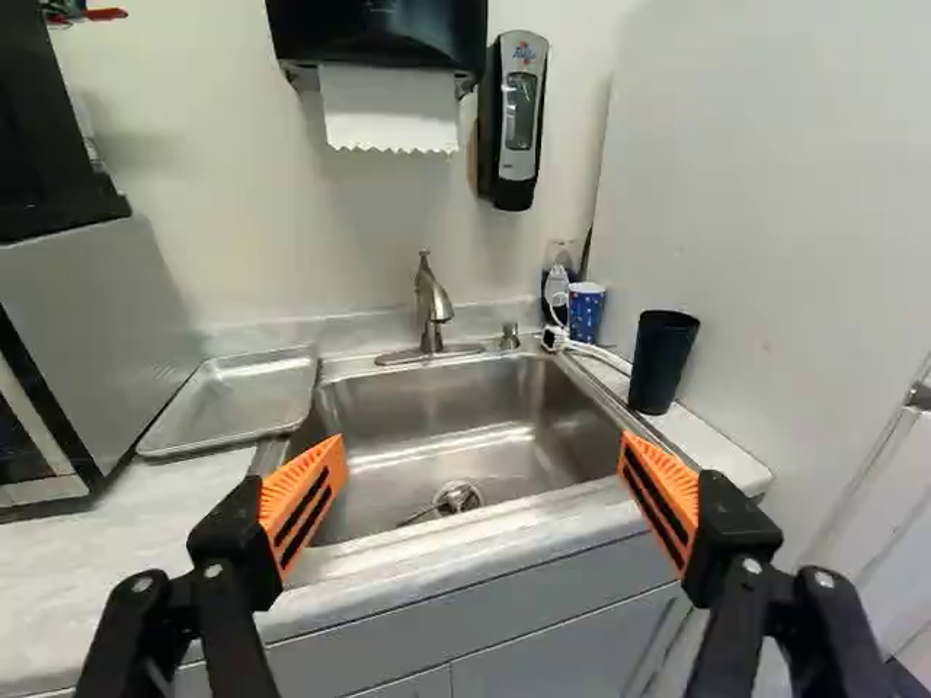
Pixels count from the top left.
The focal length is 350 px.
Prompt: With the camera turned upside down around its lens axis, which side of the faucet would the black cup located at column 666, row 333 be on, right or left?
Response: Left

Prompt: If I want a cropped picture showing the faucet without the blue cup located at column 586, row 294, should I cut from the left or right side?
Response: Right

